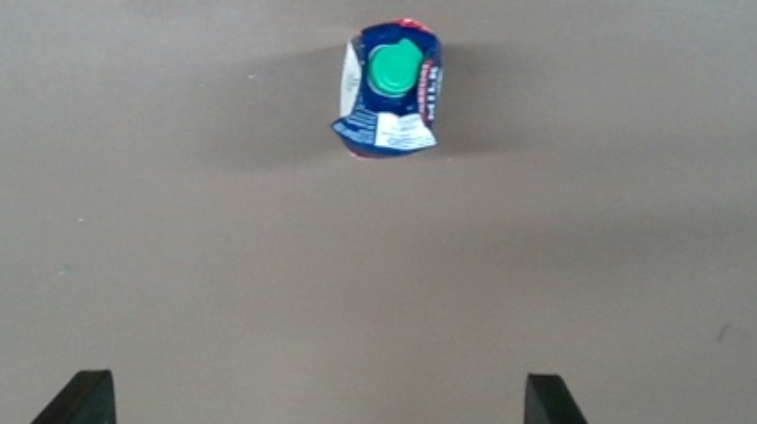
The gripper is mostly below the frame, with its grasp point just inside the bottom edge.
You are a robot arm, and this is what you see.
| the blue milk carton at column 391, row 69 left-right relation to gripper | Right |
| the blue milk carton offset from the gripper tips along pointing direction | 281 millimeters |
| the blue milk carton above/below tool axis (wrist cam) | Up 90 millimeters |
